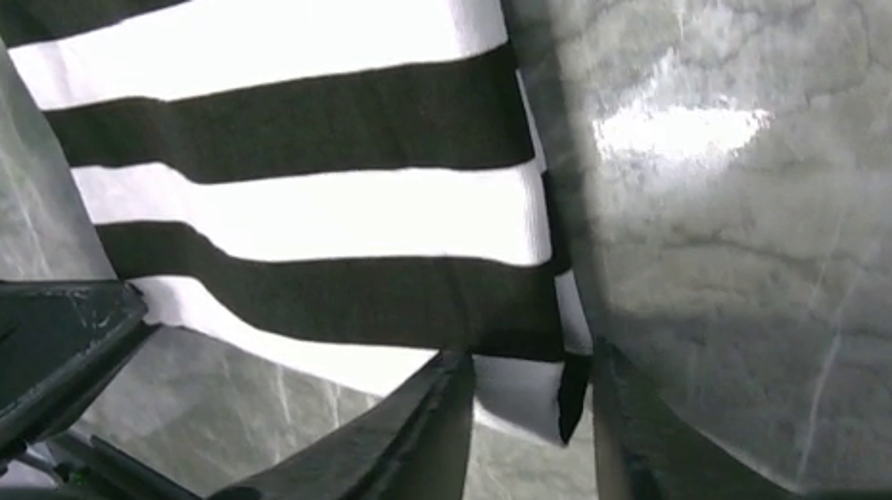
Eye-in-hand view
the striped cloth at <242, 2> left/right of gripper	left
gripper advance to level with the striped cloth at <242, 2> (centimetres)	5
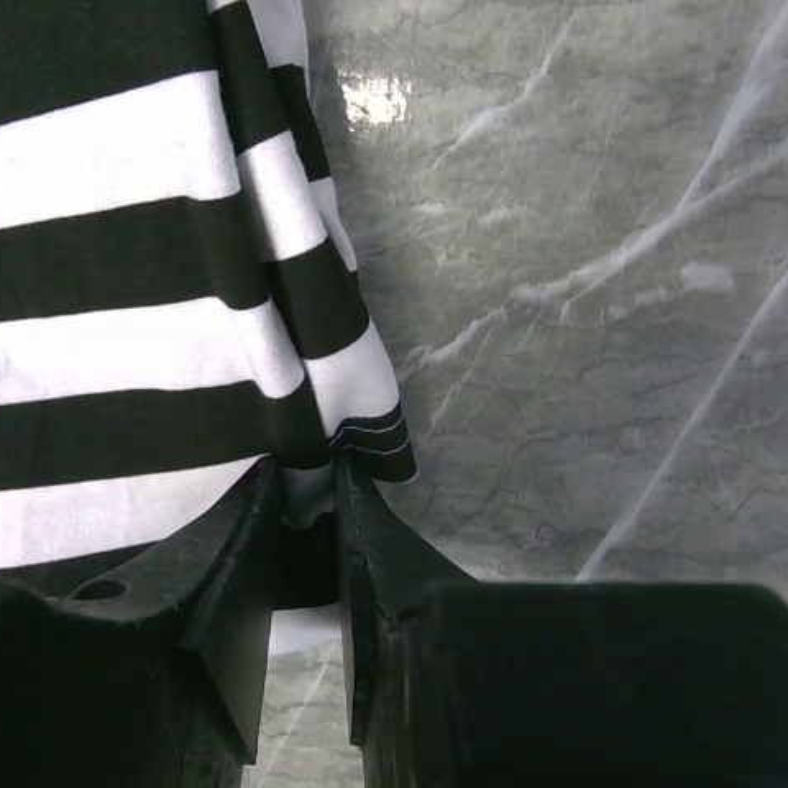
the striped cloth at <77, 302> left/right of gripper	left
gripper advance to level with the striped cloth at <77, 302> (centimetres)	2
